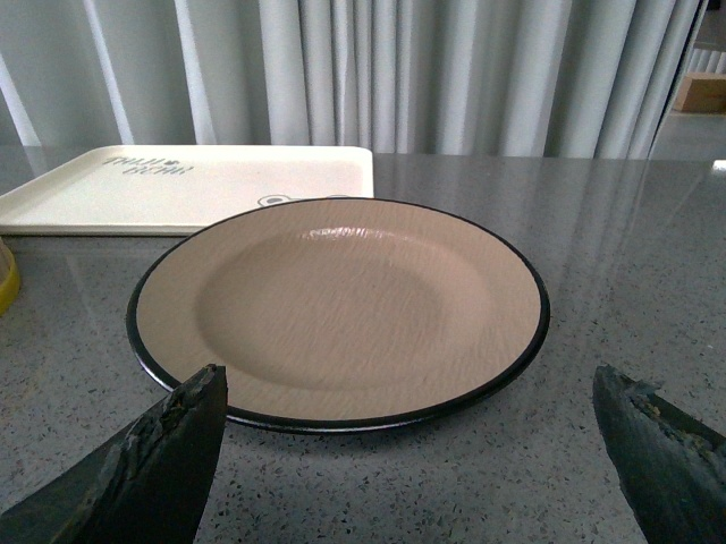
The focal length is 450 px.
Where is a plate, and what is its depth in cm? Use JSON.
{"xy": [352, 314], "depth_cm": 27.8}
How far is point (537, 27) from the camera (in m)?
0.57
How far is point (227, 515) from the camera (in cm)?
18.1
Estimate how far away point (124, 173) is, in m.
0.56
